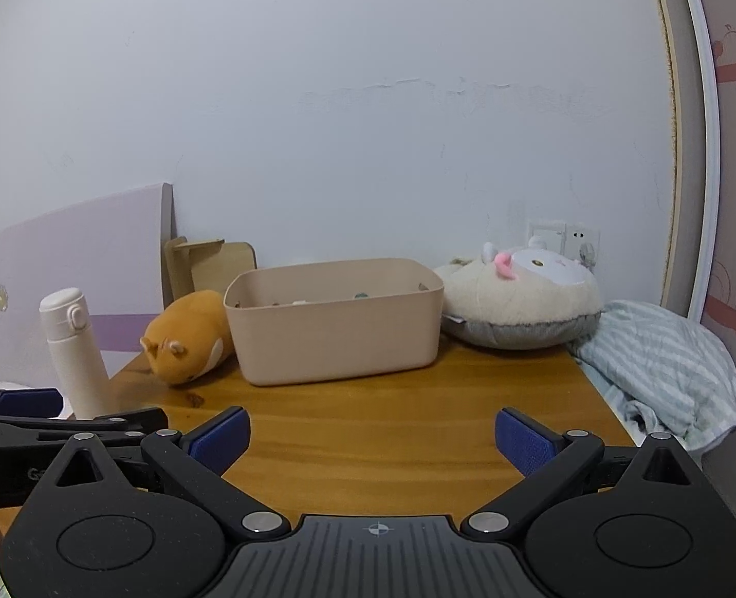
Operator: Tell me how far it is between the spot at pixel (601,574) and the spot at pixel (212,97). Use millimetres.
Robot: approx. 907 mm
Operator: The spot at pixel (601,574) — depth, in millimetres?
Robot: approx. 37 mm
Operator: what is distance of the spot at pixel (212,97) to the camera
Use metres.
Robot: approx. 0.707 m
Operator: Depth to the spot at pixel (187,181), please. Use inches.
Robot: approx. 30.3 in
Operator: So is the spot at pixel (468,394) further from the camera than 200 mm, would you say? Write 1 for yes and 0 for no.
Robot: 1
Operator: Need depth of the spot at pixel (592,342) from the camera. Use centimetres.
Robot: approx. 55.7 cm
